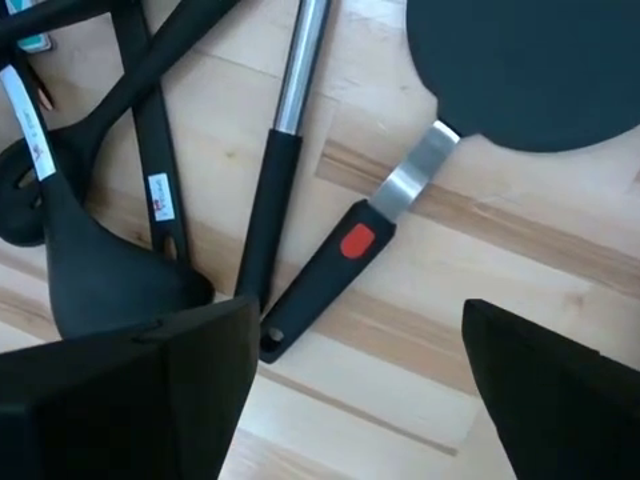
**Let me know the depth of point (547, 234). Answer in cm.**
About 23.5 cm

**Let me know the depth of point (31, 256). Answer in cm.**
About 29.6 cm

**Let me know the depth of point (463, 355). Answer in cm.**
About 25.8 cm

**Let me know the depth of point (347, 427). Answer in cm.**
About 28.2 cm

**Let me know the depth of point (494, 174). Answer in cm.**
About 23.3 cm

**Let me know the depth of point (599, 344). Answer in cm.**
About 24.2 cm

